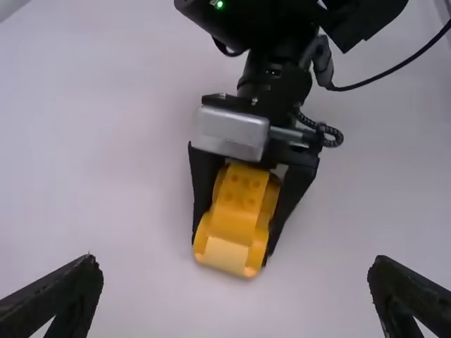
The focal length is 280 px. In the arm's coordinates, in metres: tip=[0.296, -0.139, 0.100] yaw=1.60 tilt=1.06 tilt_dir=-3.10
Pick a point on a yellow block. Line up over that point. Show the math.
Yellow block: at (232, 235)
Where the gripper would land: (236, 320)
Gap right in the picture ≈ -0.001 m
Gap up in the picture ≈ 0.054 m
Picture right, in the arm's axes = (cos(yaw), sin(yaw)) = (cos(1.60), sin(1.60)) = (-0.029, 1.000)
Picture up, in the arm's axes = (-sin(yaw), cos(yaw)) = (-1.000, -0.029)
Move = gap right · picture right + gap up · picture up = -0.001 · (-0.029, 1.000) + 0.054 · (-1.000, -0.029) = (-0.054, -0.003) m
New position = tip + move = (0.296, -0.139) + (-0.054, -0.003) = (0.242, -0.142) m
Length of the move = √((-0.054)² + (-0.003)²) = 0.054 m
Lined up before moving (within 0.02 m)? 0.054 ≥ 0.02, so no
